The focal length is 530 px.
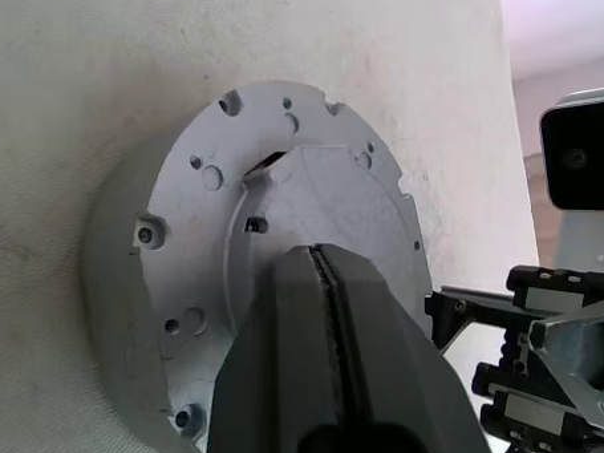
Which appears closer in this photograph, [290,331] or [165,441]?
[290,331]

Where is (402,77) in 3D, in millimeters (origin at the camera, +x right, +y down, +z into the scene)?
(55, -81, 287)

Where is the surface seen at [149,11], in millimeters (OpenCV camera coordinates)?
(-41, -57, 134)

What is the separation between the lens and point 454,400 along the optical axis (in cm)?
6.5

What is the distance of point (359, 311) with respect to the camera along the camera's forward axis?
7.2 centimetres

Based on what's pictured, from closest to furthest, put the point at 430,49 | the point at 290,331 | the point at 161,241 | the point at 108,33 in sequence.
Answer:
the point at 290,331, the point at 161,241, the point at 108,33, the point at 430,49

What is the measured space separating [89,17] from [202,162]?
50 millimetres

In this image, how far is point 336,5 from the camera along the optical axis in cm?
22.9

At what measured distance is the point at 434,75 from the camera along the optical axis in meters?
0.336

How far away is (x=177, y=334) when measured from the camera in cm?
9.4

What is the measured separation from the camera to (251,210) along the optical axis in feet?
0.355

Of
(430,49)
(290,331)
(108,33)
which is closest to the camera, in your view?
(290,331)

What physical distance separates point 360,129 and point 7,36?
0.090m

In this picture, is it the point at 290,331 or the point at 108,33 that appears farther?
the point at 108,33

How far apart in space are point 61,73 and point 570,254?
0.588 ft

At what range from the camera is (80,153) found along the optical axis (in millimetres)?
112

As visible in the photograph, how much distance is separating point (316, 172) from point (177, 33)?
0.194 ft

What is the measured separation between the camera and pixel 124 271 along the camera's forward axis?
0.095 m

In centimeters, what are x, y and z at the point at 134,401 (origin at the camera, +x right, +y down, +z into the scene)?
(-3.4, 3.6, 10.4)

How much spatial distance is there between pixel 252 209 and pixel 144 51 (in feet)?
0.186

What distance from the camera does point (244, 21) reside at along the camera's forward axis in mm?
169

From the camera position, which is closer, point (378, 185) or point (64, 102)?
point (64, 102)

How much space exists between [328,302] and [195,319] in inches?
1.18
